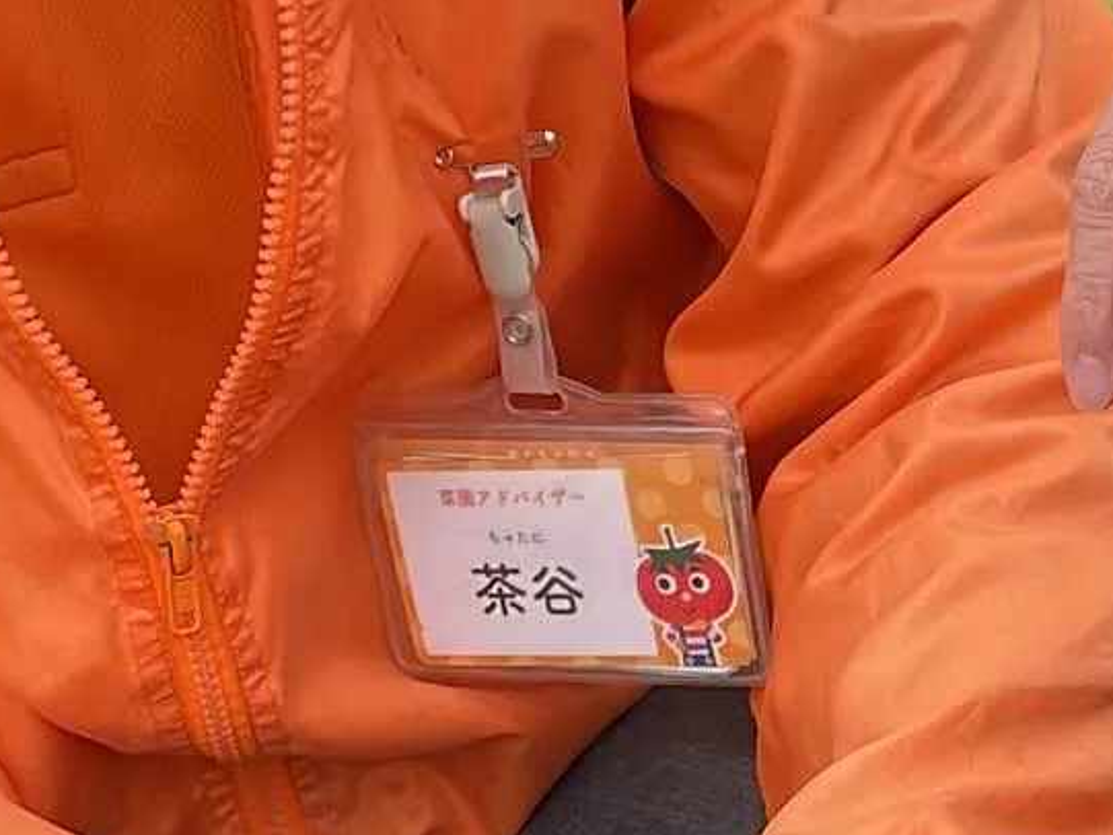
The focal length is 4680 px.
Question: What's the z-distance of the plastic badge holder at 558,504 from the camera, in metres? No need to be exact.
Answer: 1.3m

Question: Does the gap between the lens and point 655,99 exceed 2m? Write 1 for yes and 0 for no.
Answer: 0

Question: For this image, determine the depth of point 735,338. (in metres) No need to be exact.
Answer: 1.3m

Question: What distance separates point 48,21 from the camera, in metres? No need to be exact.
Answer: 1.2m

Question: Point 284,591 is how far from the camera, in metres? No need to be exact.
Answer: 1.3m

